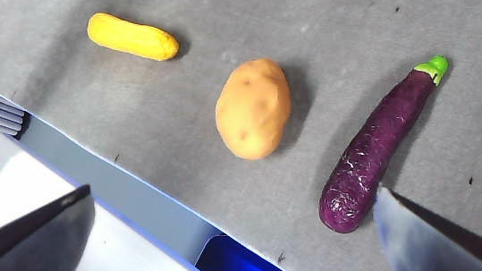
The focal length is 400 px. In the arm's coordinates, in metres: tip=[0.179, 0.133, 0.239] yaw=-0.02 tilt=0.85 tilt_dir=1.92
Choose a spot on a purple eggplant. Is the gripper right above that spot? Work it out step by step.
Purple eggplant: pixel (349, 192)
Where the gripper would land: (340, 254)
Error right in the image ≈ 0.016 m
Error up in the image ≈ 0.041 m
Image right, in the arm's axes = (cos(yaw), sin(yaw)) = (cos(-0.02), sin(-0.02)) = (1.000, -0.020)
Image up, in the arm's axes = (-sin(yaw), cos(yaw)) = (0.020, 1.000)
Move = error right × image right + error up × image up = 0.016 × (1.000, -0.020) + 0.041 × (0.020, 1.000) = (0.017, 0.041) m
New position = tip + move = (0.179, 0.133) + (0.017, 0.041) = (0.196, 0.174) m
Length of the move = √(0.017² + 0.041²) = 0.044 m
Lined up (within 0.02 m)? 0.044 ≥ 0.02, so no
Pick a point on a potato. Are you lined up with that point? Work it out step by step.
Potato: pixel (253, 103)
Where the gripper would land: (340, 254)
Error right in the image ≈ -0.052 m
Error up in the image ≈ 0.118 m
Image right, in the arm's axes = (cos(yaw), sin(yaw)) = (cos(-0.02), sin(-0.02)) = (1.000, -0.020)
Image up, in the arm's axes = (-sin(yaw), cos(yaw)) = (0.020, 1.000)
Move = error right × image right + error up × image up = -0.052 × (1.000, -0.020) + 0.118 × (0.020, 1.000) = (-0.050, 0.119) m
New position = tip + move = (0.179, 0.133) + (-0.050, 0.119) = (0.129, 0.252) m
Length of the move = √((-0.050)² + 0.119²) = 0.129 m
Lined up (within 0.02 m)? 0.129 ≥ 0.02, so no
